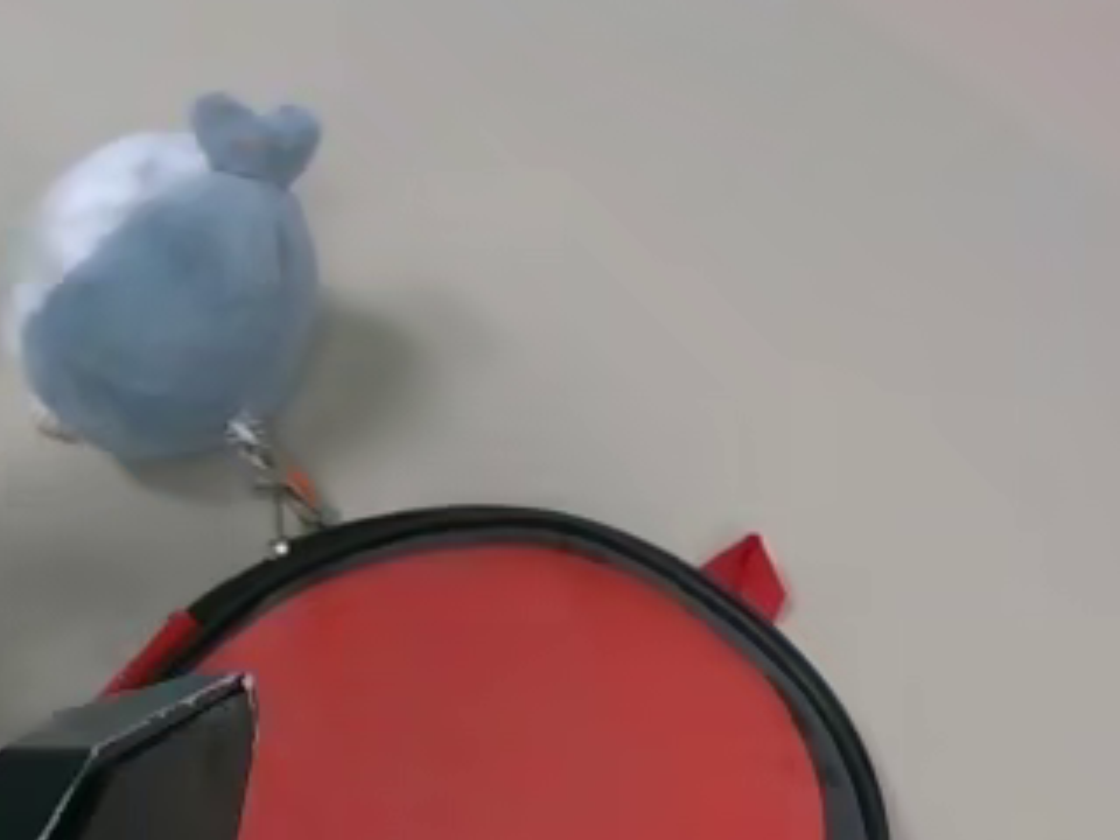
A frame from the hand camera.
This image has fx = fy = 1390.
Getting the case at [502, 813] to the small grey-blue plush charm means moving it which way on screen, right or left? left
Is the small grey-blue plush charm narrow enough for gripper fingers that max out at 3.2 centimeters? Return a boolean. False
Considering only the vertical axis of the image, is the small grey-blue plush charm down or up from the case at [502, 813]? up
